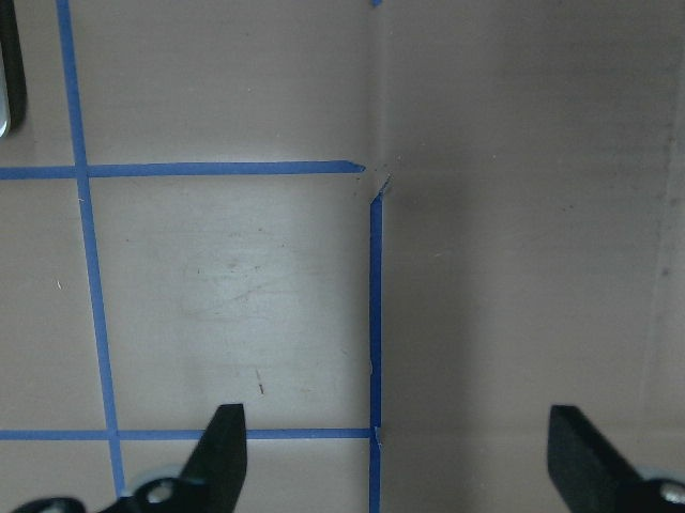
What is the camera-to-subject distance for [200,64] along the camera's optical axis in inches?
15.07

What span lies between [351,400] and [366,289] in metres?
0.102

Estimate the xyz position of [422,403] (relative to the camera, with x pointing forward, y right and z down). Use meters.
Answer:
(0.439, 0.068, 0.128)

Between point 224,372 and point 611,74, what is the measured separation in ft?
1.308

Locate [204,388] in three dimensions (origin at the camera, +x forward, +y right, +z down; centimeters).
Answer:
(43.5, -12.3, 11.4)

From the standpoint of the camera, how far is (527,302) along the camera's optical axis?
421 mm

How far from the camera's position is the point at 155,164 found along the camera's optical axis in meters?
0.397

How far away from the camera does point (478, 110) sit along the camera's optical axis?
39.0 centimetres

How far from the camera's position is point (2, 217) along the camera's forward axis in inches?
15.94

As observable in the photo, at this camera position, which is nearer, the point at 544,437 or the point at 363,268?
the point at 363,268

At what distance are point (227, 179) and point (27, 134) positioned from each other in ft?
0.529

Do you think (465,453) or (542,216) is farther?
(465,453)

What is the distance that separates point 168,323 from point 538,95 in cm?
35.5

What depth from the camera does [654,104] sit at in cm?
38.9

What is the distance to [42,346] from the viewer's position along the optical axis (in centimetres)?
42.7

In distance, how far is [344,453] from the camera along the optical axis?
0.448 metres

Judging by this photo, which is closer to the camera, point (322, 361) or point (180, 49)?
point (180, 49)

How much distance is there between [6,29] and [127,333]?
0.255m

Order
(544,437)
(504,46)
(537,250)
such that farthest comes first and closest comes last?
(544,437) > (537,250) > (504,46)

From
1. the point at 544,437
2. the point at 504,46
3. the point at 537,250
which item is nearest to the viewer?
the point at 504,46

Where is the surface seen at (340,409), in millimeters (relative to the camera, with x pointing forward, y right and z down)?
(440, -4, 134)

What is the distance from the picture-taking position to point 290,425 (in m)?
0.443

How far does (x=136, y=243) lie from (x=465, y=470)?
0.352m
